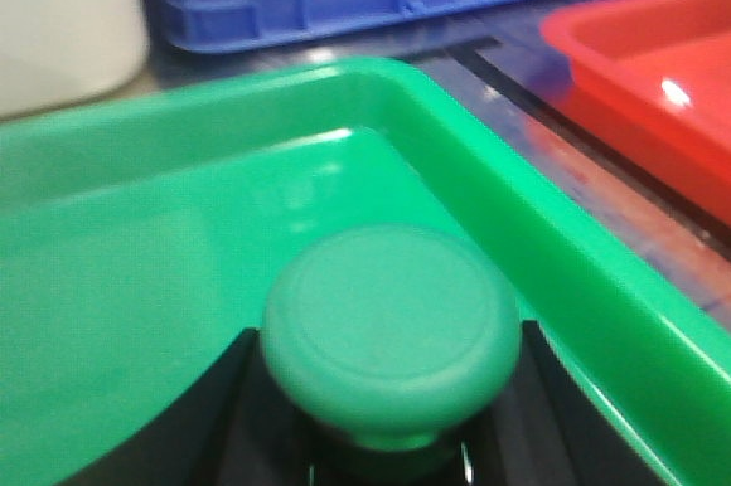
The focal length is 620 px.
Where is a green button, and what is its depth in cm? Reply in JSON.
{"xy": [391, 340], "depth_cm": 8.1}
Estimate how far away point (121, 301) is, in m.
0.229
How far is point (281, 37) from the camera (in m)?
0.384
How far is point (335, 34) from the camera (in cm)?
40.2
